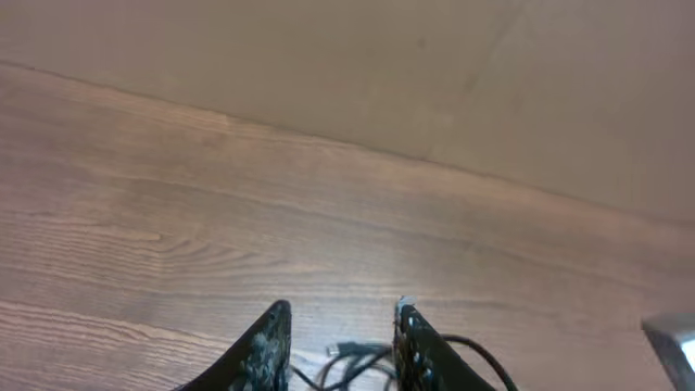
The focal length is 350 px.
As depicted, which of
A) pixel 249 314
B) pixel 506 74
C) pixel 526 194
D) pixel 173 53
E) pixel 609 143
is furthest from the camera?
pixel 526 194

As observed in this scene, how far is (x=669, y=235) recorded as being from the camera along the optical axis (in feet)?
2.410

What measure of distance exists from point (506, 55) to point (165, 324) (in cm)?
58.7

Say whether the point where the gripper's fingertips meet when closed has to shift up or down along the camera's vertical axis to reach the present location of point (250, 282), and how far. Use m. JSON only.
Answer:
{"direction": "down", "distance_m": 0.089}

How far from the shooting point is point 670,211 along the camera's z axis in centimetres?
74.0

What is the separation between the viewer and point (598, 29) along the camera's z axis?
456 mm

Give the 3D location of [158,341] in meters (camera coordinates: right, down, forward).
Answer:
(-0.237, 0.181, 0.435)

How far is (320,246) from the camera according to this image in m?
0.551

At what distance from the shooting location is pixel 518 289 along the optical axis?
1.920 ft

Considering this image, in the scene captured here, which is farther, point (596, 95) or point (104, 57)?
point (104, 57)

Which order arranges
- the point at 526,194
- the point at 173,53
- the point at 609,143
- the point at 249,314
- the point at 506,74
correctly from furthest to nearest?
the point at 526,194 > the point at 609,143 > the point at 173,53 > the point at 506,74 > the point at 249,314

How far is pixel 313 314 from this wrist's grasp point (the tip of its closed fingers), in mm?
422

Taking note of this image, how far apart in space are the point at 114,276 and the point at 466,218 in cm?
55.6

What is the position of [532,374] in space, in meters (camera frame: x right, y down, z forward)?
(0.271, 0.262, 0.514)

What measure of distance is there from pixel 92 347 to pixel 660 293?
912 mm

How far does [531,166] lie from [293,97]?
466mm

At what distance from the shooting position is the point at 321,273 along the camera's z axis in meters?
0.527

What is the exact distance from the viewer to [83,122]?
0.577 metres

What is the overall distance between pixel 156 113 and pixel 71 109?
131 mm

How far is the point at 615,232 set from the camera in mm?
704

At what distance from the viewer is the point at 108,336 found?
42.6 centimetres

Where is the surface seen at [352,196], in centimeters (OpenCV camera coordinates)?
(0.7, 0.0, 61.4)

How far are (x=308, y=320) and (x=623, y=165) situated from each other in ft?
2.068

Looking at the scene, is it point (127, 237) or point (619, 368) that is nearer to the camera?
point (127, 237)

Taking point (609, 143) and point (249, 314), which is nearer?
point (249, 314)

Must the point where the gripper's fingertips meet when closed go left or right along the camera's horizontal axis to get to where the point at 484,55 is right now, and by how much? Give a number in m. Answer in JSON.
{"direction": "right", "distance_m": 0.197}

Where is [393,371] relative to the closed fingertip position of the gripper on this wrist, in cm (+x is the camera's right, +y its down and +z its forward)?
(6.2, 20.4, 37.9)
